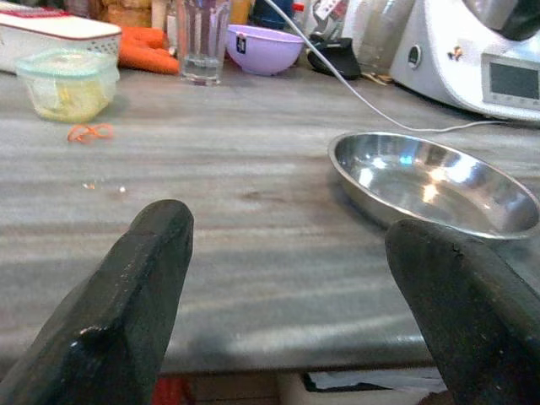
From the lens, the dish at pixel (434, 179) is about 11.6 inches away.
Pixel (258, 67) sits 22.3 inches from the camera.
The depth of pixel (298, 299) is 6.8 inches.
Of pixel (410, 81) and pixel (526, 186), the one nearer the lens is pixel (526, 186).
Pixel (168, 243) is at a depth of 3.1 inches.
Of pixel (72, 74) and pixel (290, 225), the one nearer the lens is pixel (290, 225).
